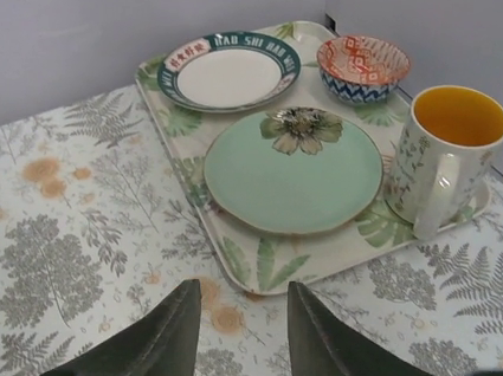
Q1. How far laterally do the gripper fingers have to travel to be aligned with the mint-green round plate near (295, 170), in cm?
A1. Right: 5.6 cm

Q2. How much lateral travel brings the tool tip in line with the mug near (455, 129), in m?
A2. Right: 0.207 m

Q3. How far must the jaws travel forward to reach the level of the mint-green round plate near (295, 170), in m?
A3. 0.319 m

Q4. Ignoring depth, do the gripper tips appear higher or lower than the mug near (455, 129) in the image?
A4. Lower

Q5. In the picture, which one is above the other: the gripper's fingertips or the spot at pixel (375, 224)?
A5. The spot at pixel (375, 224)

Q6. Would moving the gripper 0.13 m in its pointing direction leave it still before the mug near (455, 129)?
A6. Yes

